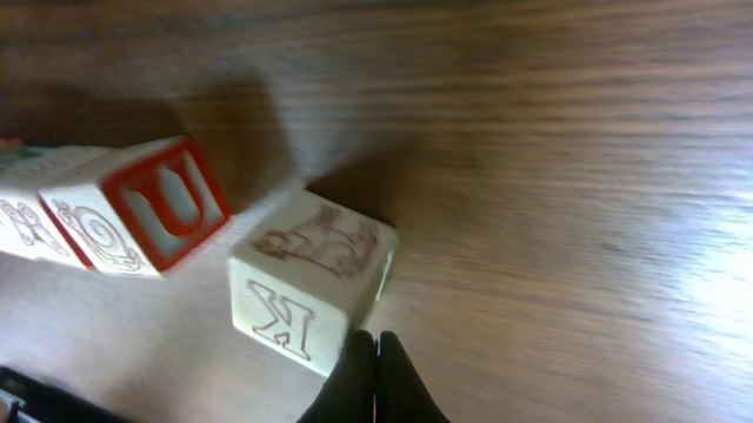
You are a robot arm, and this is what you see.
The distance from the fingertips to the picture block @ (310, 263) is 0.03 m.
